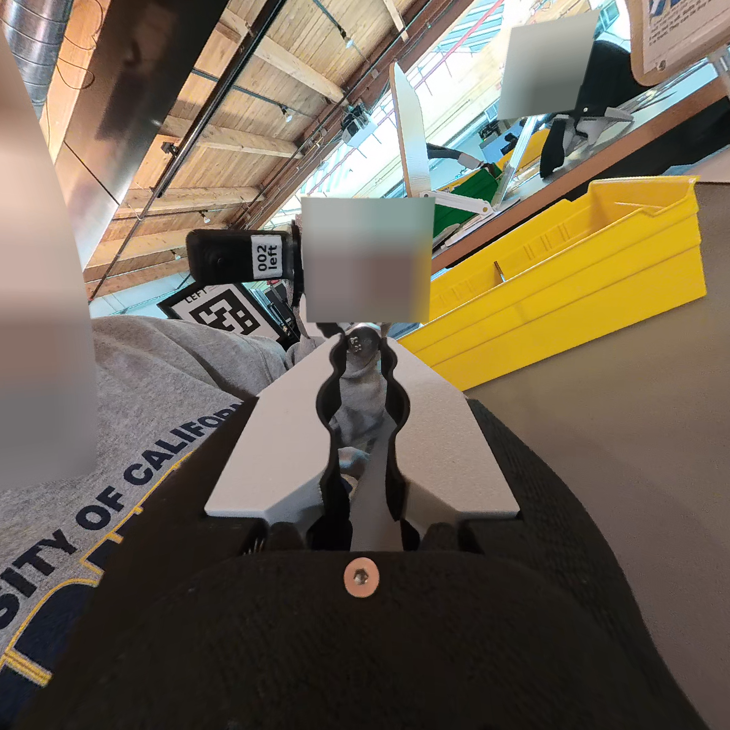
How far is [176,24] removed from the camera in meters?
1.881

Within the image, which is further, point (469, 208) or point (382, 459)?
point (469, 208)

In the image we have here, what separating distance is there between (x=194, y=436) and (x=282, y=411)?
24.4 cm

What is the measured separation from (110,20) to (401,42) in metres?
4.441

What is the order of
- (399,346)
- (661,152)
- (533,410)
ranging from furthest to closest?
(661,152), (533,410), (399,346)

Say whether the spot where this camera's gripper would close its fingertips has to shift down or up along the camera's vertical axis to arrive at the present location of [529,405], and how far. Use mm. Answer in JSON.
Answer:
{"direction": "down", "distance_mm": 51}

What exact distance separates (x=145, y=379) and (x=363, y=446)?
0.263m

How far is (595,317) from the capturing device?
29.2cm

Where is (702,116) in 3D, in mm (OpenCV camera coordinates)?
(552, -407, 501)

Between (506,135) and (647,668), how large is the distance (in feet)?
17.024

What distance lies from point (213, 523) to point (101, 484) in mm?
256

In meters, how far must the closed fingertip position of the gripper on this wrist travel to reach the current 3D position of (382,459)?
0.246

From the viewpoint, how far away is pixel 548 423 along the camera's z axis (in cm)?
25.9

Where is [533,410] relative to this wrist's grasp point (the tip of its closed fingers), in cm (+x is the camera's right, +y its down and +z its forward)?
(15.5, 5.5, 12.9)

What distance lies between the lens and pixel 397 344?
4.82 inches

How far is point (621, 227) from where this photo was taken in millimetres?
246

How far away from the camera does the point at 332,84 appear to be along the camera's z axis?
15.418 ft

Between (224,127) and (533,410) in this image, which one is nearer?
(533,410)

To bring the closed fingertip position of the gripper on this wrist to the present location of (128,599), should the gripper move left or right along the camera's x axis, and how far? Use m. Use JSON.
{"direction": "left", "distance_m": 0.039}

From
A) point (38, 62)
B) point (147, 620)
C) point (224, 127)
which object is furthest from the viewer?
point (224, 127)

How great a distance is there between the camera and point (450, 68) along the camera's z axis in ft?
16.270

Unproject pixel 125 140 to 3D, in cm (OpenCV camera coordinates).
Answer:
(-184.9, -173.1, 236.2)

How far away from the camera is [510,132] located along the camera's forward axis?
4027mm

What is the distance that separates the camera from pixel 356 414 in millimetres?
416

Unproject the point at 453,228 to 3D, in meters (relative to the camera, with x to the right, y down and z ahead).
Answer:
(0.234, -0.360, 0.807)

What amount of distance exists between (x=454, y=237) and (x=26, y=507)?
0.778m

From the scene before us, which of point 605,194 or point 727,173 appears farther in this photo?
point 727,173
